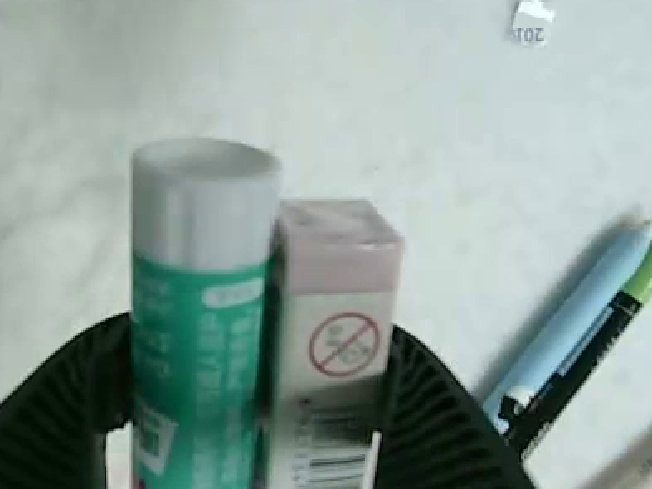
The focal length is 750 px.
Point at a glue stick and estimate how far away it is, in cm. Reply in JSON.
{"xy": [203, 191], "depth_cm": 10.5}
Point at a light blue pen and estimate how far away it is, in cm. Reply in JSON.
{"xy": [574, 315], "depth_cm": 24.6}
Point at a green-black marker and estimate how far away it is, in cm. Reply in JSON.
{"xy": [546, 406], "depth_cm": 24.7}
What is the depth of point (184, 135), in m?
0.238
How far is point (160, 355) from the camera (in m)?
0.116
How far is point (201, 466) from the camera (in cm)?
12.0
